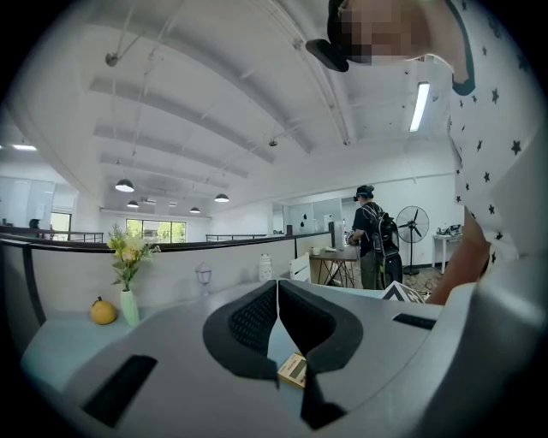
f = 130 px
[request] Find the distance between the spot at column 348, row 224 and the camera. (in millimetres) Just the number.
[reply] 4870
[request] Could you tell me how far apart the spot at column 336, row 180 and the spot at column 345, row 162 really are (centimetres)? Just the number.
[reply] 56.8
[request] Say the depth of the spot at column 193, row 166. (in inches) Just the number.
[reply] 161.7
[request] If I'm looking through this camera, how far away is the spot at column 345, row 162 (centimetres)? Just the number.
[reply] 330.9
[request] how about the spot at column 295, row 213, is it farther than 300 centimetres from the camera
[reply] yes
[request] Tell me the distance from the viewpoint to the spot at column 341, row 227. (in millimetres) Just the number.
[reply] 4514
